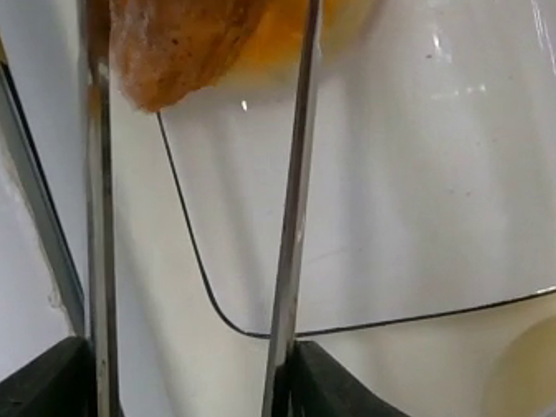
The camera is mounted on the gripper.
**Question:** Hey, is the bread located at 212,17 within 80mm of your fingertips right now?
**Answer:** Nope.

